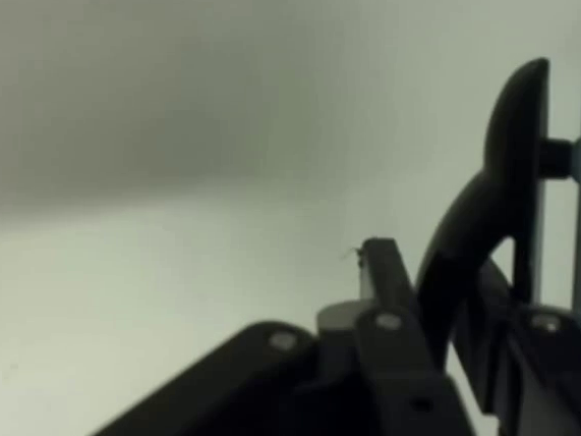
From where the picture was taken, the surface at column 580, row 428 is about 10 centimeters away.
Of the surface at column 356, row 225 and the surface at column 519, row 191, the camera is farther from the surface at column 356, row 225.
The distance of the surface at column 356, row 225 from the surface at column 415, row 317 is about 9 centimeters.
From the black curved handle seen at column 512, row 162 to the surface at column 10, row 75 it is 11 centimeters.
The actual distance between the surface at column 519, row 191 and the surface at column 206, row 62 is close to 9 centimeters.
